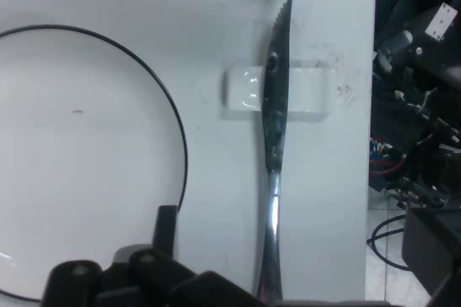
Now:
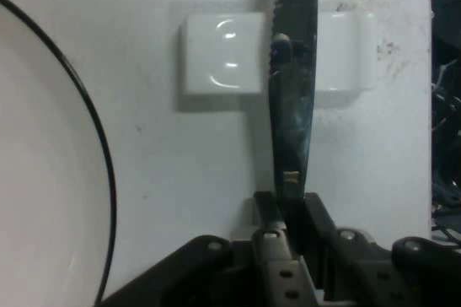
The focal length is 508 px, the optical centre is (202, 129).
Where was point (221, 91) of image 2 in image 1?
[246, 109]
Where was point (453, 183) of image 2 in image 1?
[433, 187]
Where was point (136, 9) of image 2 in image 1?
[201, 61]
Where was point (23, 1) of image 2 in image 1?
[138, 54]
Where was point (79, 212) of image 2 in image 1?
[164, 174]
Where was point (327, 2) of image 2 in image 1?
[310, 61]
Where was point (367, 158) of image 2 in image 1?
[330, 151]
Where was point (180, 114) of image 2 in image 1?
[223, 121]
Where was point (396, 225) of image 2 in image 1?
[346, 192]
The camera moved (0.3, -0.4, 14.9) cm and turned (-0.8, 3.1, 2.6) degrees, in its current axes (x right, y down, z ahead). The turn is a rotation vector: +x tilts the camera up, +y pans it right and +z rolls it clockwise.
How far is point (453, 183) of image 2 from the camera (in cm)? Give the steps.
Match in image 1: (433, 187)
Lens distortion: small
Corrected for the turn = (433, 187) rotated by (0.8, -3.1, -2.6) degrees = (402, 169)
Shift in x = 402 - 453 = -51 px
Pixels from centre = 402 - 202 = 200 px
Depth = (focal length * move right - pixels from centre * move ahead) / shift = (508 * 0.3 - 200 * 14.9) / (-51) = (152.4 - 2980) / (-51) = -2827.6 / (-51) = 55.4 cm
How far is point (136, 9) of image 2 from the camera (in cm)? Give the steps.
Match in image 1: (201, 61)
Lens distortion: small
Corrected for the turn = (201, 61) rotated by (0.8, -3.1, -2.6) degrees = (170, 54)
Shift in y = 54 - 9 = 45 px
Pixels from centre = 54 - 129 = -75 px
Depth = (focal length * move down - pixels from centre * move ahead) / shift = (508 * (-0.4) - (-75) * 14.9) / 45 = (-203.2 - (-1117.5)) / 45 = 914.3 / 45 = 20.3 cm
